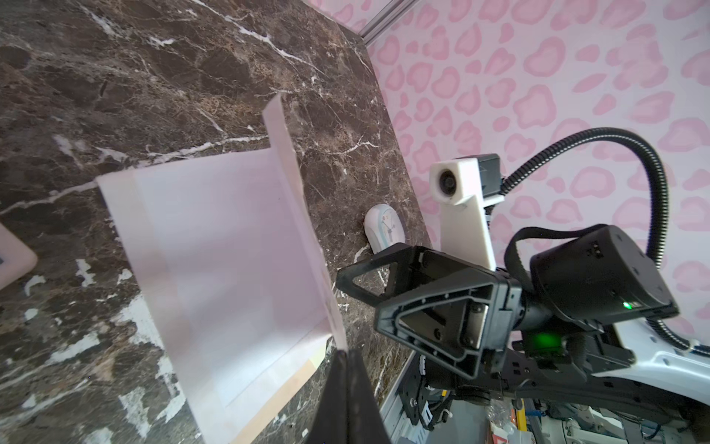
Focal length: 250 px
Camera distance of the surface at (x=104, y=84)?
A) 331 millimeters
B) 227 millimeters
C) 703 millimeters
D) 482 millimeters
B
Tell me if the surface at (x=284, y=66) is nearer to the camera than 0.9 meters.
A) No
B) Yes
B
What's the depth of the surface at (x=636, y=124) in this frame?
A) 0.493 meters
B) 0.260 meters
A
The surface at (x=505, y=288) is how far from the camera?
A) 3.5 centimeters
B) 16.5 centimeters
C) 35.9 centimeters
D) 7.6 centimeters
B
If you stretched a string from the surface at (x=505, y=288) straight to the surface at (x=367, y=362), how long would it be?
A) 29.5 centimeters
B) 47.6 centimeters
A
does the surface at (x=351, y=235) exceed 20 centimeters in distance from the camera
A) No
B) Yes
B
